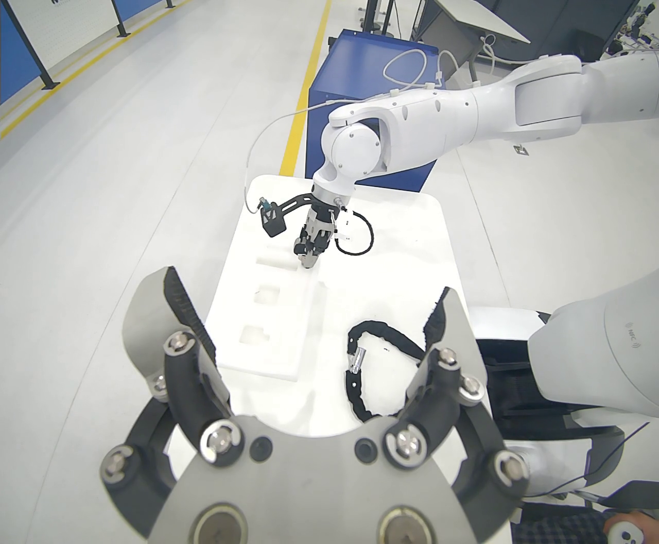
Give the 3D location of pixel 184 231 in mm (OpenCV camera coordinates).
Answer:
(-754, -259, 1400)

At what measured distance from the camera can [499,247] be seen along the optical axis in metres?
1.53

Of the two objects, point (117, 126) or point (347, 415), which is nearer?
point (347, 415)

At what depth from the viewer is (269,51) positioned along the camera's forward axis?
272.8 centimetres

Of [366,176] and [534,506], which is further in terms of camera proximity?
[534,506]

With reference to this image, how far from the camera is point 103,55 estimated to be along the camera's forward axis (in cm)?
256.5

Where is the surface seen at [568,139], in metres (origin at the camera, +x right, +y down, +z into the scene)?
(2.676, -1.452, 2.372)

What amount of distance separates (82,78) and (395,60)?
10.881 feet

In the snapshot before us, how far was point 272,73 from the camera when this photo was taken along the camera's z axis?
2453 mm

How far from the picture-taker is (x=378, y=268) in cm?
63.1

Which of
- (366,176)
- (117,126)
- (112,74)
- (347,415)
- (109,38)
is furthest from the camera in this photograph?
(109,38)

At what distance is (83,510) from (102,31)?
4612mm

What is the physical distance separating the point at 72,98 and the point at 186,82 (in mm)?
1072

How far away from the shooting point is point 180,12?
11.173ft

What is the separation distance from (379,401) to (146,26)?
5192 mm

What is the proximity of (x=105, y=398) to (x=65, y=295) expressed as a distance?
1.953 ft

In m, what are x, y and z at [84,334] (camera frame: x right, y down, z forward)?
(-1.065, 0.267, 1.079)

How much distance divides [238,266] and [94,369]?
99.7cm

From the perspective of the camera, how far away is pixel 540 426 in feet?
2.42

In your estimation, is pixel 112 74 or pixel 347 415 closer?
pixel 347 415

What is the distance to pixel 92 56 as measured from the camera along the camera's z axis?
2557mm

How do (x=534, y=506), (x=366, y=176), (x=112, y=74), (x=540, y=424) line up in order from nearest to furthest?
(x=366, y=176), (x=534, y=506), (x=540, y=424), (x=112, y=74)

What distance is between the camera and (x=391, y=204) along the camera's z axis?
0.76m
